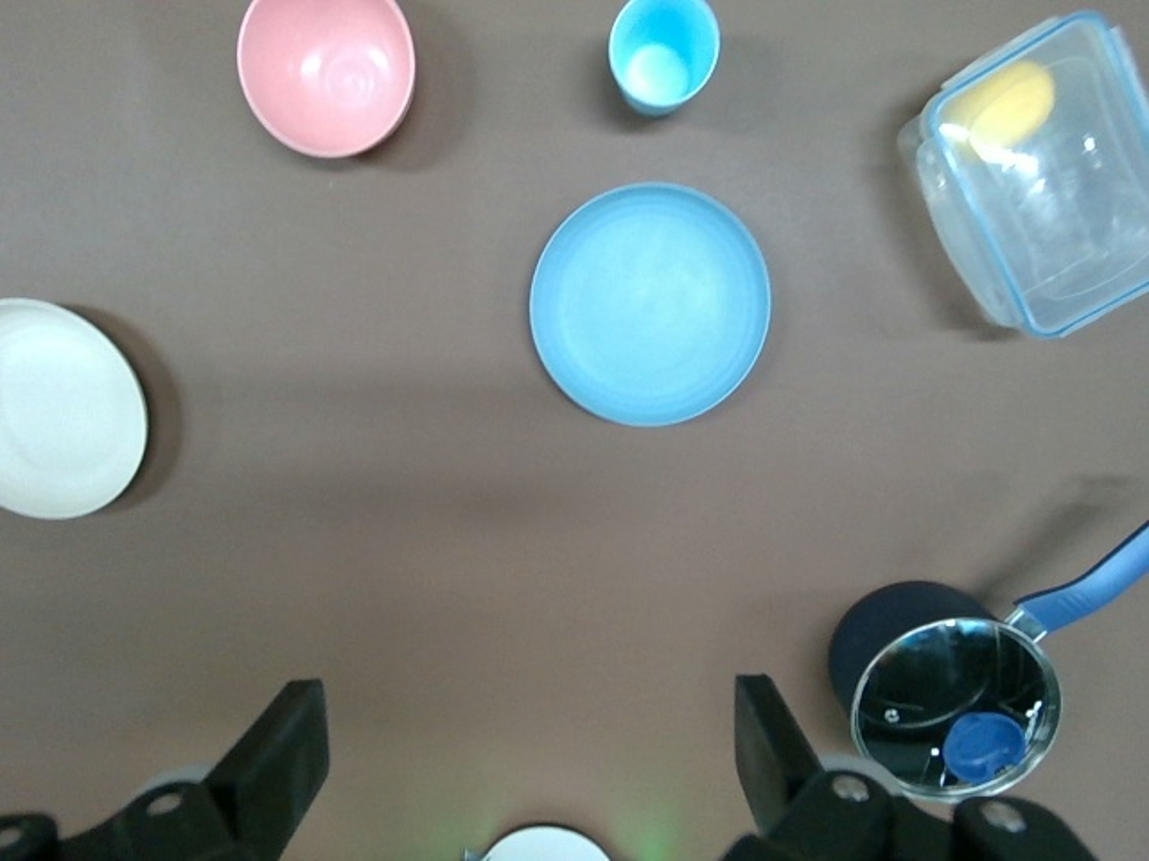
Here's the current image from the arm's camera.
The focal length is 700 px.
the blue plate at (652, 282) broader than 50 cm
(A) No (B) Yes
A
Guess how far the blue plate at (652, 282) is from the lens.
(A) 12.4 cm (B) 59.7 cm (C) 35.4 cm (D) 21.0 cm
B
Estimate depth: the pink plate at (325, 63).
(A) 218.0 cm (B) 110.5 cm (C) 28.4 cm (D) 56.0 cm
D
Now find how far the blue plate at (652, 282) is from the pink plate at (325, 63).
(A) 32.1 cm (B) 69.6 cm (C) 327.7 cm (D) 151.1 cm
A
